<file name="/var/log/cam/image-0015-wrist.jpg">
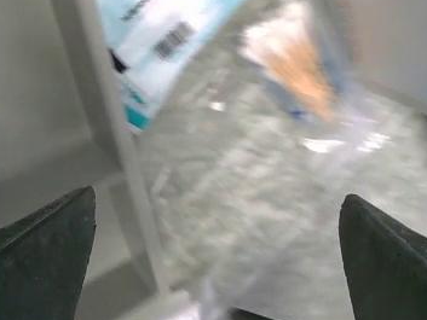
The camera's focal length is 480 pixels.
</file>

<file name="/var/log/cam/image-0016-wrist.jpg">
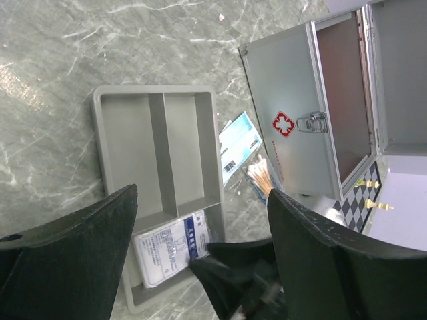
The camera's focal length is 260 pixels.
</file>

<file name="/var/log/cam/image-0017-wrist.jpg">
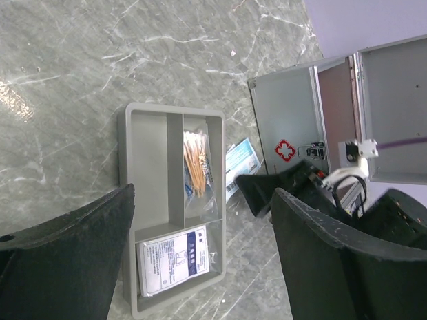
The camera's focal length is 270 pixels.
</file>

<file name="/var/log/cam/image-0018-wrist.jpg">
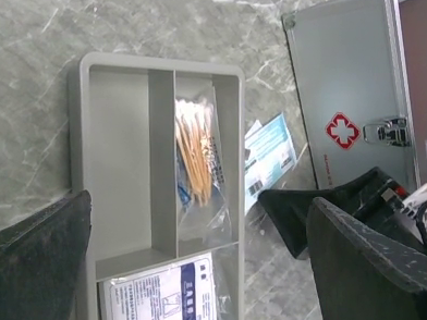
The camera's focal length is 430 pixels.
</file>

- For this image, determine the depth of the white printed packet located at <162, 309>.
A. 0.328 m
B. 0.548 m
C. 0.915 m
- A
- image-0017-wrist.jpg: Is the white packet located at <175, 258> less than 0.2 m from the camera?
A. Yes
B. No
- B
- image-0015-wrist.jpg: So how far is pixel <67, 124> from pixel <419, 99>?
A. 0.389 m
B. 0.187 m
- B
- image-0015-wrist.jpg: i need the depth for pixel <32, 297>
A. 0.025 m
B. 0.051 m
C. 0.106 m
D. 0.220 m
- C
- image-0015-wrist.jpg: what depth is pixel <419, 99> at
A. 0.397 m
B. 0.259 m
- B
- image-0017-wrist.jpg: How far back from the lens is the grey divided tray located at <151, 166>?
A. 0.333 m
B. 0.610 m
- A
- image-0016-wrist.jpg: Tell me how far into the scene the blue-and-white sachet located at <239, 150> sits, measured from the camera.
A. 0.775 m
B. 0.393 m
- B
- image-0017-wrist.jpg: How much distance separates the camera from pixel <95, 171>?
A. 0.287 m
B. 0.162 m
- A
